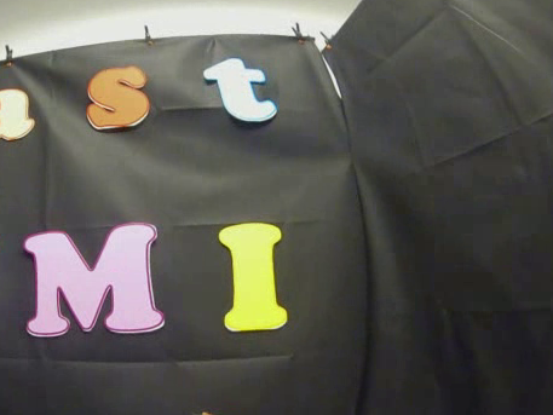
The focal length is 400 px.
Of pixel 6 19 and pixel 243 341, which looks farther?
pixel 6 19

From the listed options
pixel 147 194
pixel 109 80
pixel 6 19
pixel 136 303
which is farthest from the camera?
pixel 6 19

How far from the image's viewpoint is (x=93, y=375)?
2.570 ft

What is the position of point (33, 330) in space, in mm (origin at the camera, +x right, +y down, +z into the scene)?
(-568, 343, 775)

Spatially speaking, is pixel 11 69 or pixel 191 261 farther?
pixel 11 69

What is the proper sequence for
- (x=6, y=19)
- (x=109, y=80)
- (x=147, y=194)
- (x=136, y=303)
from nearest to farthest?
1. (x=136, y=303)
2. (x=147, y=194)
3. (x=109, y=80)
4. (x=6, y=19)

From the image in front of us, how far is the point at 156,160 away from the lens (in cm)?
108.0

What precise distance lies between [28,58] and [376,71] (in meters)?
1.194

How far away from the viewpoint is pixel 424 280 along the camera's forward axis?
0.952m

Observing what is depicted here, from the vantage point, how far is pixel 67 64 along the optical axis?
117.3cm

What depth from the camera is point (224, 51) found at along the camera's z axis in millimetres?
1351

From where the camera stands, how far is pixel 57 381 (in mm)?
748

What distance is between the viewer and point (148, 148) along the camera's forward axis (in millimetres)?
1092

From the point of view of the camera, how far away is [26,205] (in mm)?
910

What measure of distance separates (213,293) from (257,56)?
0.970 metres

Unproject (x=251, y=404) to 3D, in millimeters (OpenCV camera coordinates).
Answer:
(-22, 548, 881)

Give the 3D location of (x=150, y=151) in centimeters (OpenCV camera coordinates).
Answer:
(-34.9, -18.7, 108.9)

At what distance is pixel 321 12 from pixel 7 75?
4.839 ft

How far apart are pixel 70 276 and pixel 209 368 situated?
439 millimetres

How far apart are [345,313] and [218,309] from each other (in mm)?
356

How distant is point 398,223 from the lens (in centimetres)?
106.6

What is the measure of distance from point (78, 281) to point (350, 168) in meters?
0.878

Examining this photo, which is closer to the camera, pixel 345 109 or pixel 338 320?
pixel 338 320
